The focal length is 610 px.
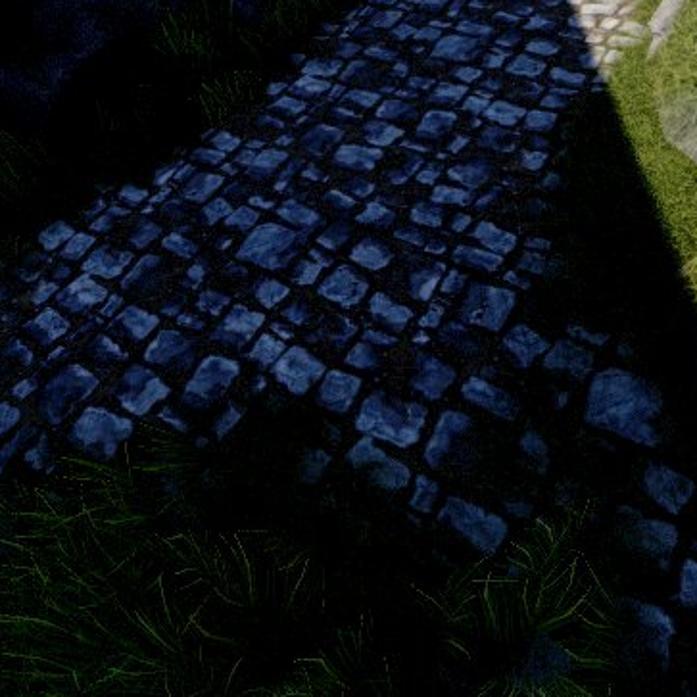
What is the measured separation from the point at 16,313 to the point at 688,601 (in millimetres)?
4793

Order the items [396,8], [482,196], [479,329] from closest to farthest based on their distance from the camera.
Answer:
[479,329]
[482,196]
[396,8]

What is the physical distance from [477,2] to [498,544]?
17.5ft

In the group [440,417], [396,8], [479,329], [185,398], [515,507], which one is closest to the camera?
[515,507]

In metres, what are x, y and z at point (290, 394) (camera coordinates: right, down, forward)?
(-0.34, 0.26, 3.94)

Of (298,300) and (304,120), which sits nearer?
(298,300)

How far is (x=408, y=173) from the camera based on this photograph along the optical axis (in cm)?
474

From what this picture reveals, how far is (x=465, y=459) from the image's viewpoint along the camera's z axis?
3.42 m

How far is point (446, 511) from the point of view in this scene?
3303 millimetres

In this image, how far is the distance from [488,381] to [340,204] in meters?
1.94

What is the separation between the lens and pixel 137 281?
15.9ft

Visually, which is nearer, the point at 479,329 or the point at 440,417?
the point at 440,417

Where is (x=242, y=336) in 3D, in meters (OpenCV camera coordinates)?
(-0.69, -0.11, 4.28)

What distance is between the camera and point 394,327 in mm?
4013

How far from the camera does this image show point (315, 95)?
18.5ft

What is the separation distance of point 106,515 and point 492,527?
199 cm

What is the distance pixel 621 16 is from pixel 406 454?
463 centimetres

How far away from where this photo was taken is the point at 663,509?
2.99 meters

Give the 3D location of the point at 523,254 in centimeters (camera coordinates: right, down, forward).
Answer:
(120, -65, 405)

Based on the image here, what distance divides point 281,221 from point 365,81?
6.04ft

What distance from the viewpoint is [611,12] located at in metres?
5.26

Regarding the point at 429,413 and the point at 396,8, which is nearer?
the point at 429,413

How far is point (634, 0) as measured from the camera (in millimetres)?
5272
